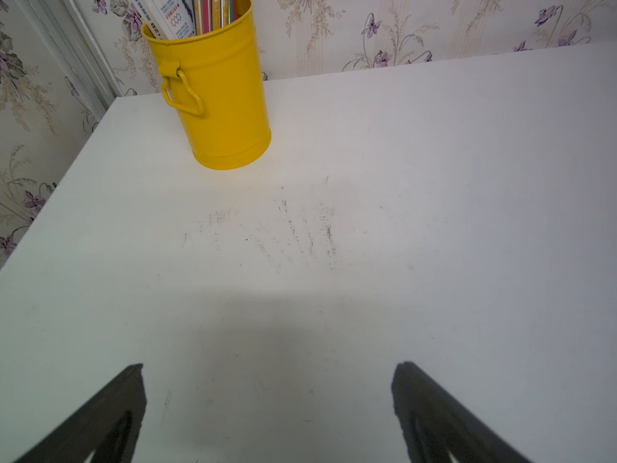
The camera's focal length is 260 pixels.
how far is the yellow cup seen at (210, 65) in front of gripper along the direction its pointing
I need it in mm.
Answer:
About 174 millimeters along the axis.
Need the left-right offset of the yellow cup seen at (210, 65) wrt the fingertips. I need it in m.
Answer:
My estimate is 0.049 meters left.
